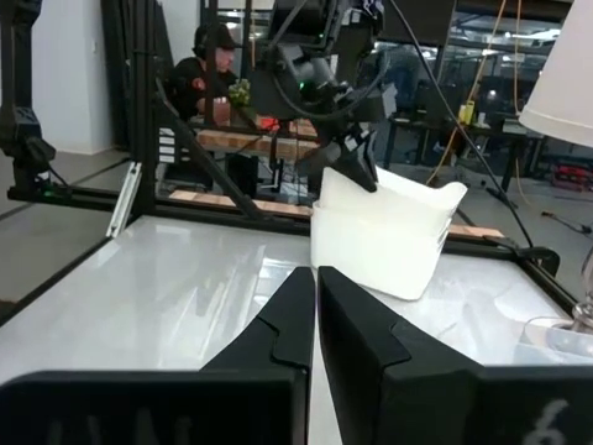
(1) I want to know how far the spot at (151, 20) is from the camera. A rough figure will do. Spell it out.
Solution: Sixty-seven centimetres.
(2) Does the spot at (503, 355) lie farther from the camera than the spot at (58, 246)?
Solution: No.
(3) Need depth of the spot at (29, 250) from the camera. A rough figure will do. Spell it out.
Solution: Two hundred thirty-one centimetres.
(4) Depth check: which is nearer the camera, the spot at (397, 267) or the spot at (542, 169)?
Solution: The spot at (397, 267).
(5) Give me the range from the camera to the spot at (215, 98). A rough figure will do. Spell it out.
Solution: One hundred ninety-one centimetres.
